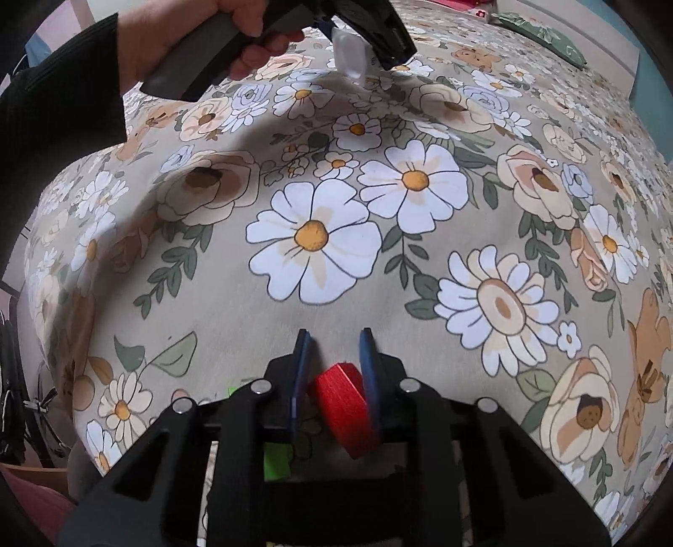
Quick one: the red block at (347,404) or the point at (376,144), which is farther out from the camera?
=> the point at (376,144)
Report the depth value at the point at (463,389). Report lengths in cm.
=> 10.2 cm
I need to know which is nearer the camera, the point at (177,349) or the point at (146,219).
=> the point at (177,349)
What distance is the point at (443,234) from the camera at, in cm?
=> 13.8 cm
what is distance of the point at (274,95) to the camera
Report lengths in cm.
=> 21.2 cm
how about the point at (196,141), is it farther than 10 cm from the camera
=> yes
